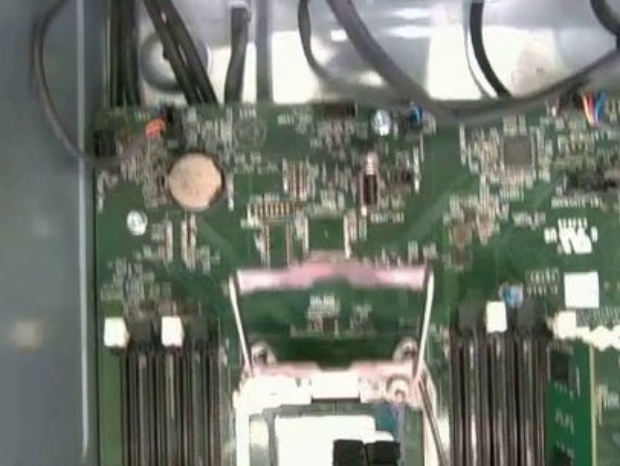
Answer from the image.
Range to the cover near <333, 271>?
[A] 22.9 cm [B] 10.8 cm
A
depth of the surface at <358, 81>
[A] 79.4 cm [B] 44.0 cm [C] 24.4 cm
C
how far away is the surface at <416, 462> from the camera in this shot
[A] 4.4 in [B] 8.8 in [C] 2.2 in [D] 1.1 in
B
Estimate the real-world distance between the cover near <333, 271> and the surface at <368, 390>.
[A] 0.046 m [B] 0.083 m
A
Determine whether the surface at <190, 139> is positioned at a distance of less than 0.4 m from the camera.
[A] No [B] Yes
B
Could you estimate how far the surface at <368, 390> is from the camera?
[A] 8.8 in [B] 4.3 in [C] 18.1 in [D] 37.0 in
A
